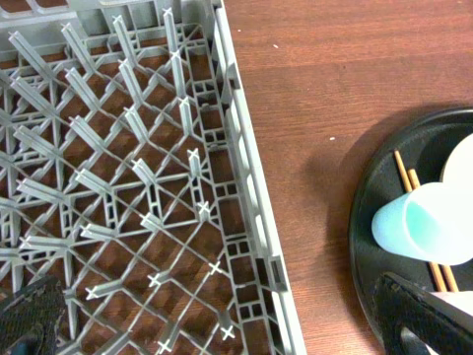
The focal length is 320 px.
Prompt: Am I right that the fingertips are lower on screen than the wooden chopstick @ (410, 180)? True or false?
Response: True.

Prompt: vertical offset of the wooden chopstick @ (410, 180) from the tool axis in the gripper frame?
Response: 10.5 cm down.

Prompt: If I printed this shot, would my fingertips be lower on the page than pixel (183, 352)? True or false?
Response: False.

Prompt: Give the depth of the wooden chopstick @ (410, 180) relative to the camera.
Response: 39.5 cm.

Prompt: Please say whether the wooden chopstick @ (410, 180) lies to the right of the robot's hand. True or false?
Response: True.

